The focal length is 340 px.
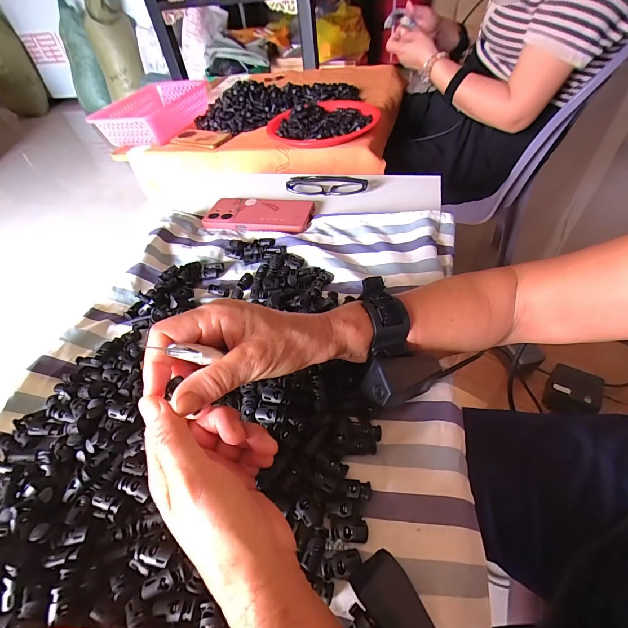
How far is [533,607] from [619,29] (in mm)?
899

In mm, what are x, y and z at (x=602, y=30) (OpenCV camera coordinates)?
(503, -494, 587)

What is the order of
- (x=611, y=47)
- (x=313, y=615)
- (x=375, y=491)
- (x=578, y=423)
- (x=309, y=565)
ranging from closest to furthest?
1. (x=313, y=615)
2. (x=309, y=565)
3. (x=375, y=491)
4. (x=578, y=423)
5. (x=611, y=47)

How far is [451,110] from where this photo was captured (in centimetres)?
79.3

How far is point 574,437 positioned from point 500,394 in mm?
328

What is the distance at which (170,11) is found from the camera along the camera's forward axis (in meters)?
2.052

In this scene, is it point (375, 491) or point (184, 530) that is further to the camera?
point (375, 491)

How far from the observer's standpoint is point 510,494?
337 mm

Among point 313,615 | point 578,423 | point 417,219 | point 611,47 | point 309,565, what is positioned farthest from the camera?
point 611,47

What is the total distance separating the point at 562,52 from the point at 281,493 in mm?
863

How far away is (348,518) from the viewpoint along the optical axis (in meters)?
0.243

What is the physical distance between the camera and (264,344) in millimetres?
223

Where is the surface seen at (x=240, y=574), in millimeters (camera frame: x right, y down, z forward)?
(-35, 126, 163)

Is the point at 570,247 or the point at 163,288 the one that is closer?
the point at 163,288

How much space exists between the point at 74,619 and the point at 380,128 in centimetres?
88.1

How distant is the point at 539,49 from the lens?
2.089 ft

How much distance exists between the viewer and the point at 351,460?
0.276m

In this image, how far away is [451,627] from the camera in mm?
209

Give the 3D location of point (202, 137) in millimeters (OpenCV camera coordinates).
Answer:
(-284, -449, 859)

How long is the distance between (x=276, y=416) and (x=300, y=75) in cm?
129.3

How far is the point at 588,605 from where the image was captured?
27.8cm

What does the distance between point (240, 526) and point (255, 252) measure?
1.154 ft
